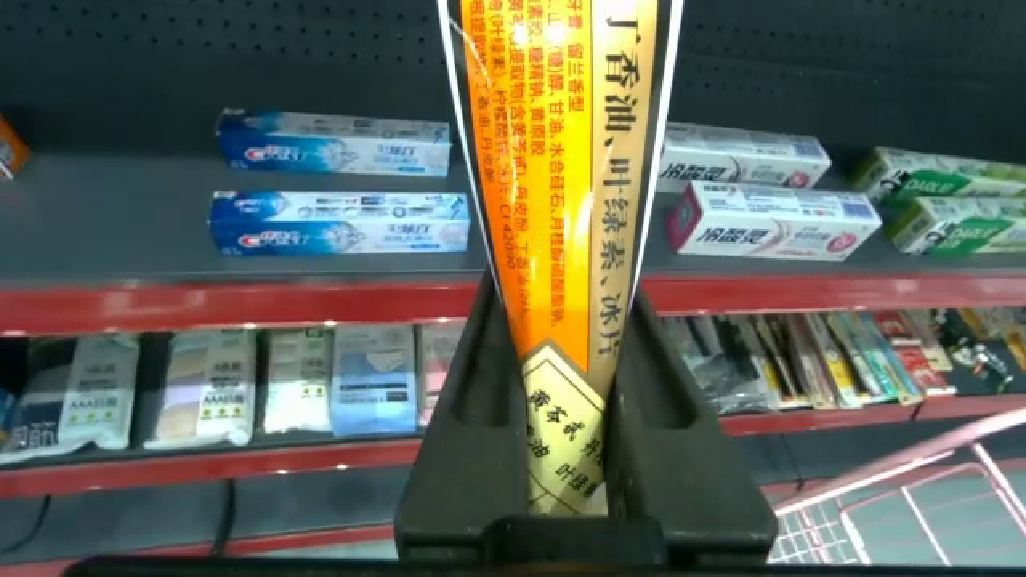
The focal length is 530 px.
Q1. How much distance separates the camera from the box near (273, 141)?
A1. Approximately 463 mm.

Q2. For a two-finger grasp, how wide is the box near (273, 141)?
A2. Approximately 50 mm.

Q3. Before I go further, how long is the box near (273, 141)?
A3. Approximately 201 mm.

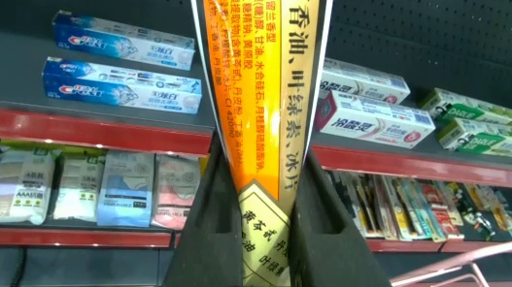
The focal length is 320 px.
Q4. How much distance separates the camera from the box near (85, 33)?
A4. Approximately 458 mm.

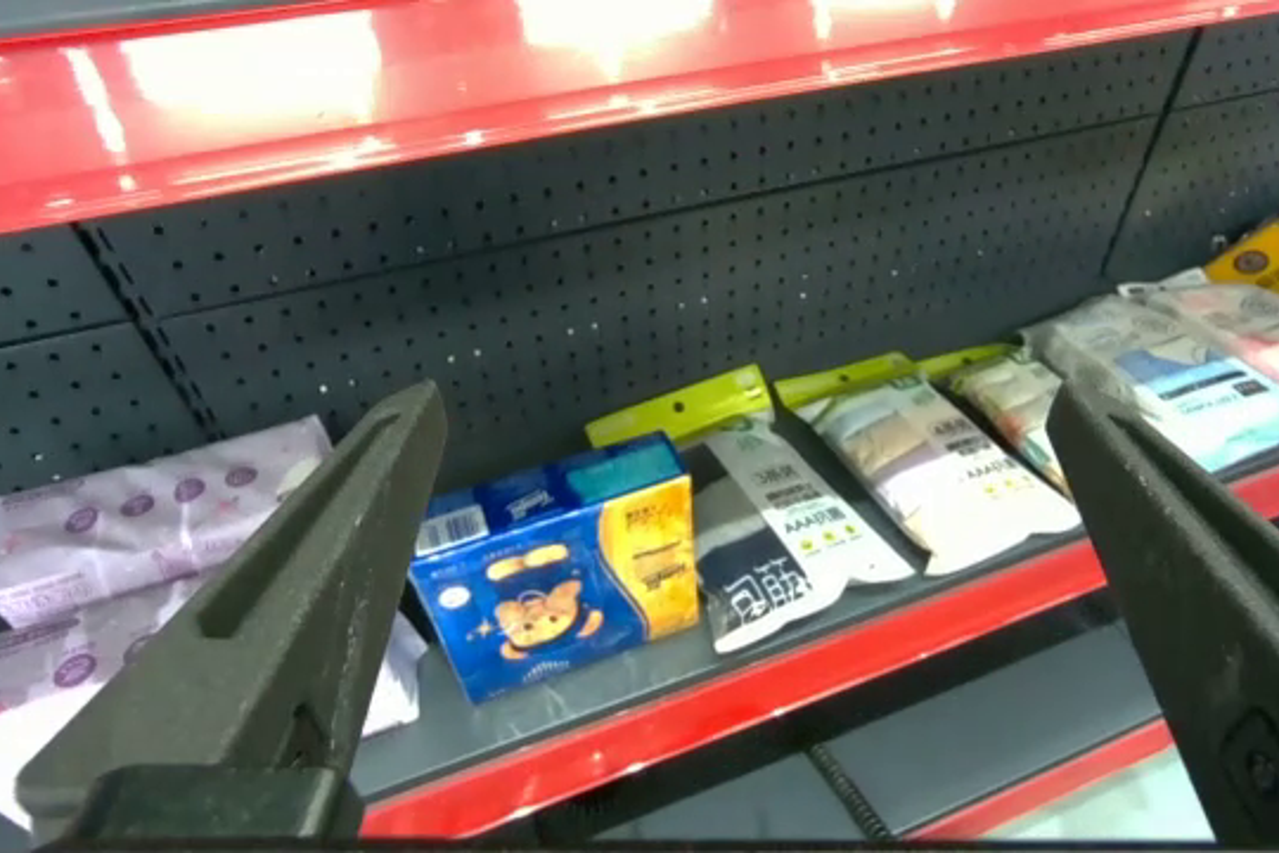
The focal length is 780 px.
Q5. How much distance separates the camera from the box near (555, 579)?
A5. Approximately 447 mm.

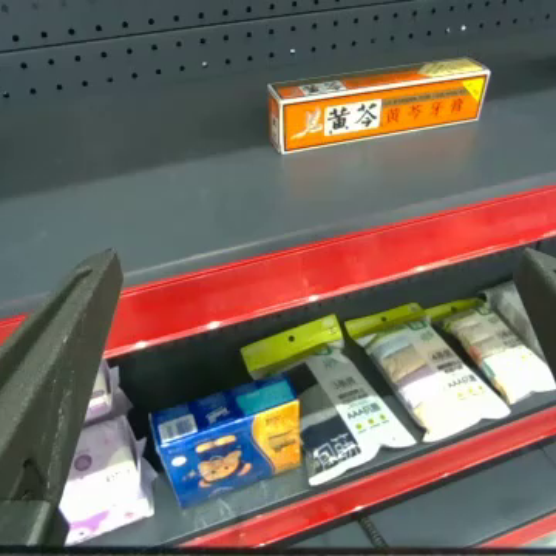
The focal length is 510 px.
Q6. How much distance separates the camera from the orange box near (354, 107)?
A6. Approximately 413 mm.

